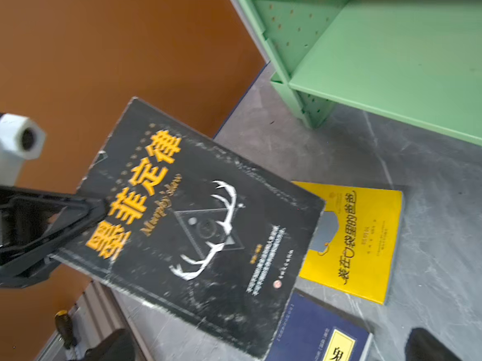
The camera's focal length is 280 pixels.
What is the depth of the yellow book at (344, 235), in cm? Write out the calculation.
True span ~ 14.4 cm
Endpoints: (340, 290), (349, 186)
Apparent span = sqrt((349 - 340)**2 + (290 - 186)**2) = 104 px
Depth = focal length * true span / apparent span = 280 * 14.4 / 104 = 38.8 cm
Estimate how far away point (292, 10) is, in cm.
42.5
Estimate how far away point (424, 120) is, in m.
0.309
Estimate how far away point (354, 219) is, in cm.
40.9
